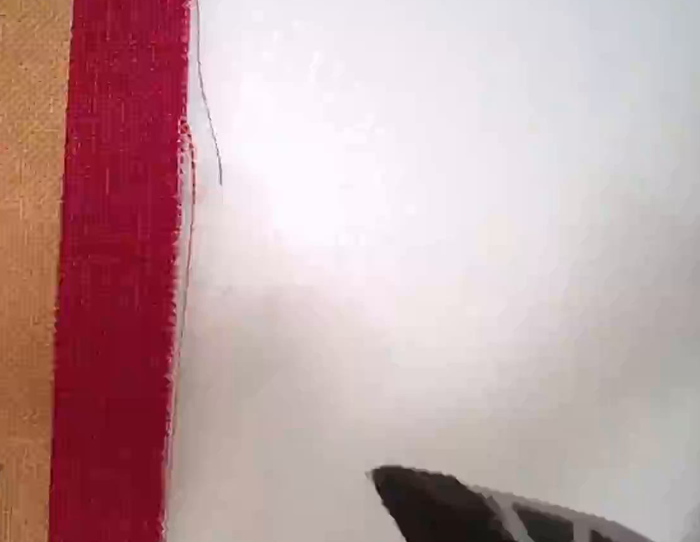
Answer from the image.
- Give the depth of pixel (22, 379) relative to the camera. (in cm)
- Around 19.2 centimetres.
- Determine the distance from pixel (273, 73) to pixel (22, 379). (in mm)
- Around 176 millimetres.
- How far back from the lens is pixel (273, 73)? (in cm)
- Around 28.6 centimetres.
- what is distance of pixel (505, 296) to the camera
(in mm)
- Around 393 millimetres.
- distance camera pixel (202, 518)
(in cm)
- Around 24.8 centimetres.
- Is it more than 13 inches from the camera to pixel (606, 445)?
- Yes.
